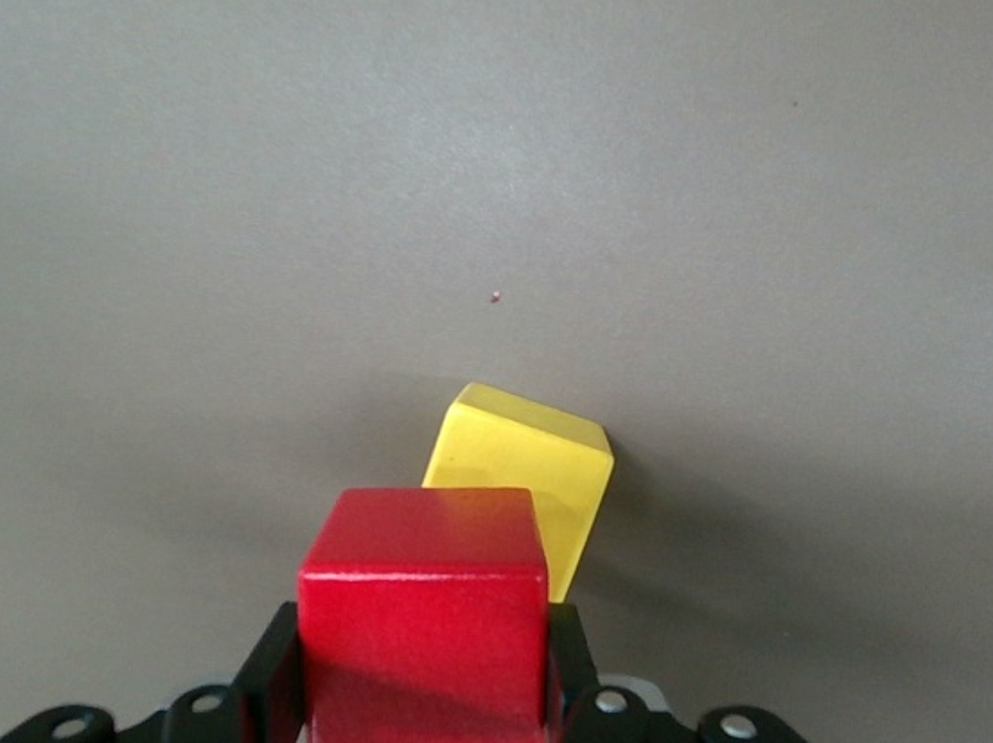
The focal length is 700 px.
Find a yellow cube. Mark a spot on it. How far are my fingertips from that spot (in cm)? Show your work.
Where the fingertips would meet: pixel (427, 640), depth ~ 16.4 cm
Yellow cube: pixel (503, 440), depth ~ 20.2 cm
Forward = object depth - fingertip depth = 20.2 - 16.4 = 3.8 cm
Right of the fingertips ~ 2.0 cm
Down from the fingertips ~ -4.4 cm
Total distance = sqrt(forward**2 + right**2 + down**2) = sqrt(3.8**2 + 2.0**2 + (-4.4)**2) = 6.1 cm
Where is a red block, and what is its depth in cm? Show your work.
Position in the image: (422, 584)
Edge pixels: (300, 635), (546, 635)
Size in pixels = 546 - 300 = 246 px
Real size ~ 4.8 cm
Depth = focal length * real size / size in pixels = 700 * 4.8 / 246 = 13.7 cm
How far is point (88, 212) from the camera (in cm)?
25.3
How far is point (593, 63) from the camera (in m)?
0.228
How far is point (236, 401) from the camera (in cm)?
25.6
